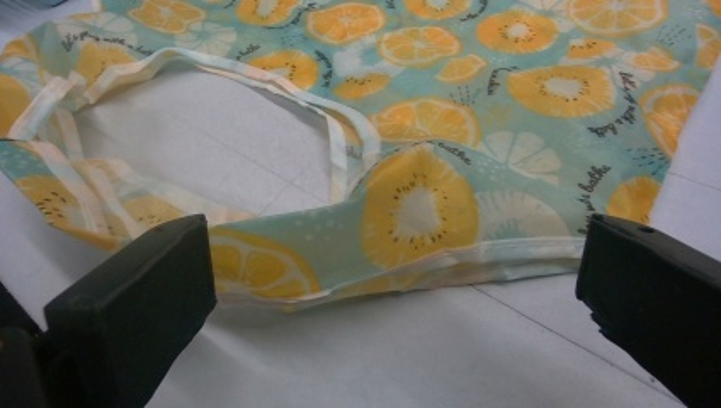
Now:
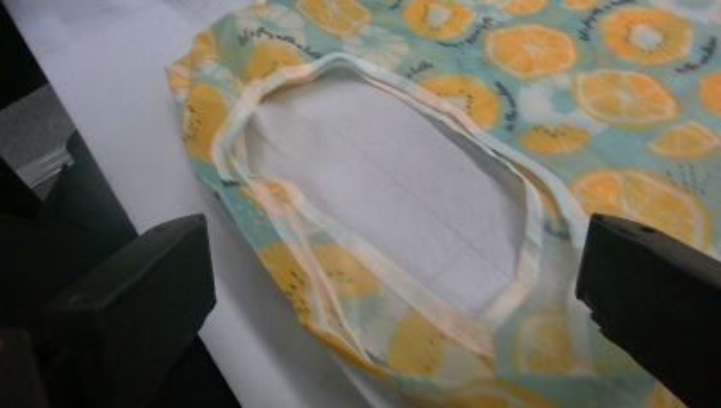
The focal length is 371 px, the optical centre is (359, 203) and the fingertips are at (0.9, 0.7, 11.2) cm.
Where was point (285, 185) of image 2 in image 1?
[109, 161]
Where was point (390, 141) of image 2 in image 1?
[222, 115]
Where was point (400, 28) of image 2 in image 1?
[233, 21]
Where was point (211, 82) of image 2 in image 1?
[10, 73]
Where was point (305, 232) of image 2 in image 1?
[122, 192]
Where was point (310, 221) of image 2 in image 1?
[131, 184]
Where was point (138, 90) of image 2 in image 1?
out of view
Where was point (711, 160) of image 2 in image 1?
[479, 78]
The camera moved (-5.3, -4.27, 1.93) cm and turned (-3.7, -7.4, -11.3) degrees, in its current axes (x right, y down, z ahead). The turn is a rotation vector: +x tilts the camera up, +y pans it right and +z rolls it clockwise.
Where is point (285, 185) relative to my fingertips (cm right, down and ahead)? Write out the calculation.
Same point in image 1: (109, 161)
Lens distortion: small
With the camera's turn undone = (109, 161) rotated by (3.7, 7.4, 11.3) degrees = (185, 100)
Disparity in x = 185 − 285 = -100 px
Pixels from centre = 185 − 359 = -174 px
Depth = (focal length × move right − pixels from centre × move ahead) / disparity = (371 × (-5.3) − (-174) × 1.93) / (-100) = (-1966.3 − (-335.82)) / (-100) = -1630.48 / (-100) = 16.3 cm
Right of the camera = (x − centre x) × depth / focal length = (285 − 359) × 16.3 / 371 = -3.3 cm
Down from the camera = (y − centre y) × depth / focal length = (185 − 203) × 16.3 / 371 = -0.8 cm
Offset = (right, down, depth) − fingertips = (-3.3, -0.8, 16.3) − (0.9, 0.7, 11.2) = (-4.2, -1.5, 5.1) cm
Between the fingers? no
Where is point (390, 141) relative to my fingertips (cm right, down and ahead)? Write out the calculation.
Same point in image 1: (222, 115)
Lens distortion: small
With the camera's turn undone = (222, 115) rotated by (3.7, 7.4, 11.3) degrees = (293, 73)
Disparity in x = 293 − 390 = -97 px
Pixels from centre = 293 − 359 = -66 px
Depth = (focal length × move right − pixels from centre × move ahead) / disparity = (371 × (-5.3) − (-66) × 1.93) / (-97) = (-1966.3 − (-127.38)) / (-97) = -1838.92 / (-97) = 19.0 cm
Right of the camera = (x − centre x) × depth / focal length = (390 − 359) × 19.0 / 371 = 1.6 cm
Down from the camera = (y − centre y) × depth / focal length = (141 − 203) × 19.0 / 371 = -3.2 cm
Offset = (right, down, depth) − fingertips = (1.6, -3.2, 19.0) − (0.9, 0.7, 11.2) = (0.7, -3.9, 7.8) cm
Between the fingers? no
